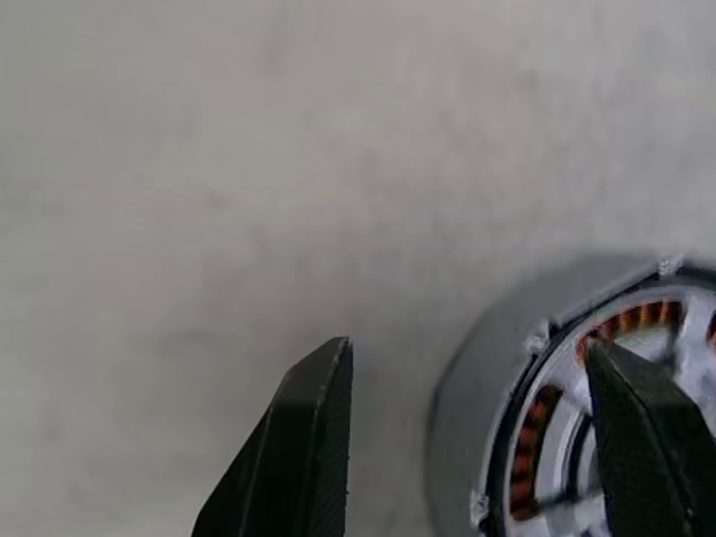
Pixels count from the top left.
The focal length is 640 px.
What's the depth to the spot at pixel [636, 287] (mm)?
121mm.
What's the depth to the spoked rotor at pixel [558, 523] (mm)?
118mm.
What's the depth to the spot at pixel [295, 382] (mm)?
84mm.
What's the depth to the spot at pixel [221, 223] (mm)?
111mm.
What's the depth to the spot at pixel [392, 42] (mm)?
122mm.
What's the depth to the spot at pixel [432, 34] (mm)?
126mm.
